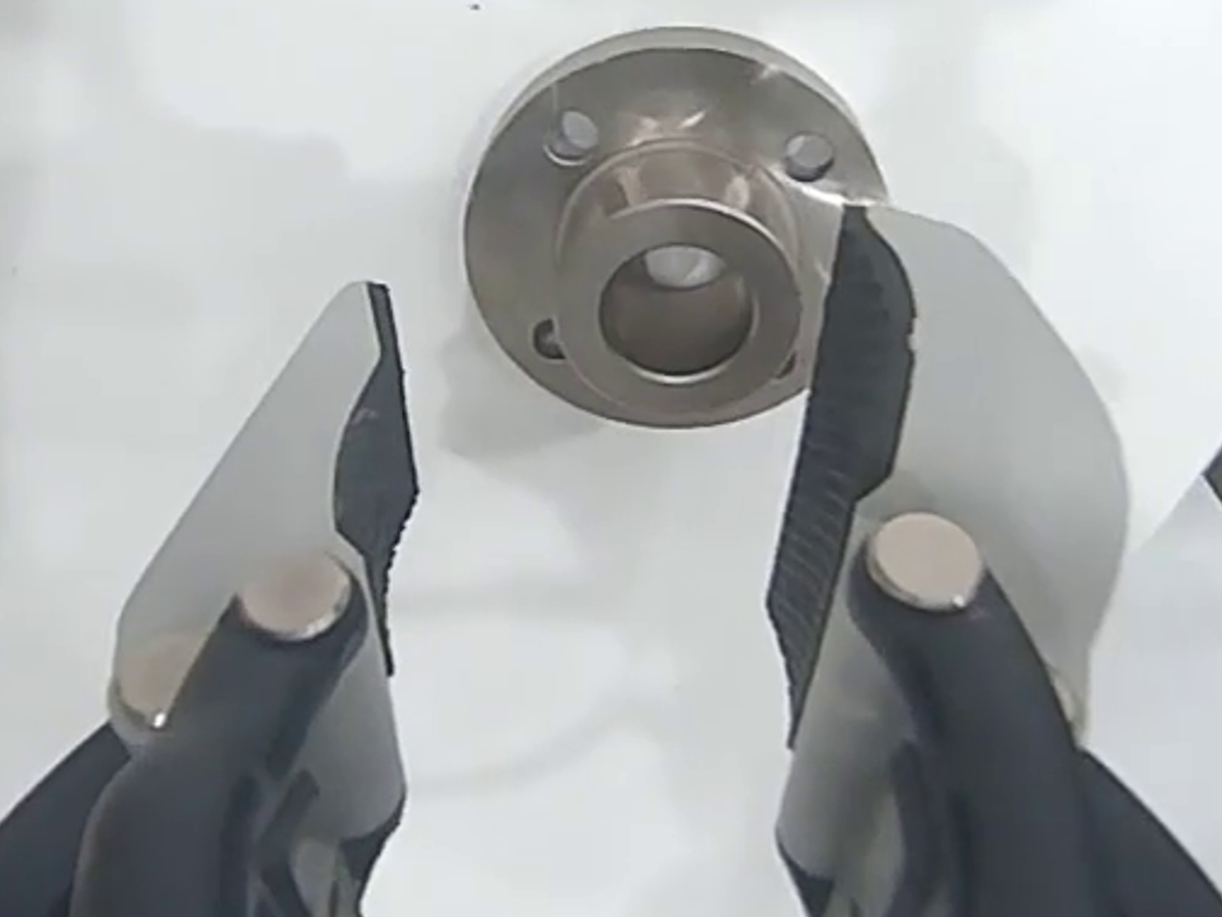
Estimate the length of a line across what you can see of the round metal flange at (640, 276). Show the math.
Actual size ~ 4.8 cm
Edge pixels: (587, 408), (738, 38)
Size in the image = sqrt((738 - 587)**2 + (408 - 38)**2) = 400 px
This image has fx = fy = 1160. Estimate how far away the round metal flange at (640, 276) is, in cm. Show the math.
Distance from the camera = focal length * actual size / size in the image = 1160 * 4.8 / 400 = 13.9 cm
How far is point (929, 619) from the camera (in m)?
0.079
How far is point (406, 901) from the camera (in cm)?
23.6
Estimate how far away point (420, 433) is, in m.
0.176
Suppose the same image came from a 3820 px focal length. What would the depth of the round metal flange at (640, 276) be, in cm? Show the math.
Distance from the camera = focal length * actual size / size in the image = 3820 * 4.8 / 400 = 45.8 cm
